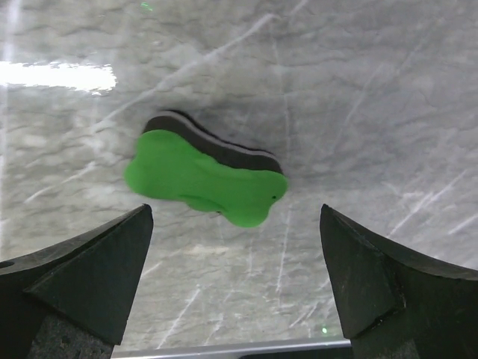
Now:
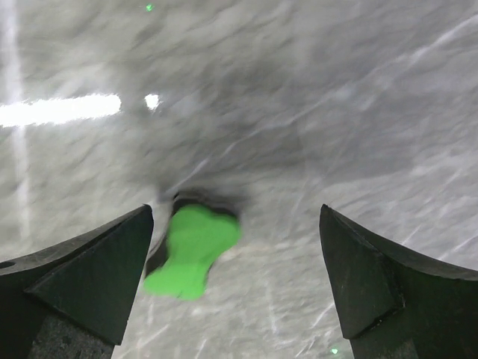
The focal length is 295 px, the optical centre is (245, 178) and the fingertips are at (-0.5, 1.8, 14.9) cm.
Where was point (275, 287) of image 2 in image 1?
[297, 226]
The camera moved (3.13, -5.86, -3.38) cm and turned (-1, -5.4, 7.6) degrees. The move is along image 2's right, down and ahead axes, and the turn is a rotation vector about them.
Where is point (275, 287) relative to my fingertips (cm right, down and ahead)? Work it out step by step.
Match in image 1: (297, 226)
Lens distortion: small
Corrected for the turn = (297, 226) rotated by (1, 5.4, -7.6) degrees = (332, 212)
Shift in y = 212 - 287 = -75 px
Pixels from centre = 212 - 178 = 34 px
Depth = (focal length * move down - pixels from centre * move ahead) / shift = (295 * (-5.86) - 34 * (-3.38)) / (-75) = (-1728.7 - (-114.92)) / (-75) = -1613.78 / (-75) = 21.5 cm
Right of the camera: about 2.3 cm
Down from the camera: about 8.1 cm
Offset = (right, down, depth) - fingertips = (2.3, 8.1, 21.5) - (-0.5, 1.8, 14.9) = (2.8, 6.3, 6.6) cm
Is that point where the fingertips would close? no
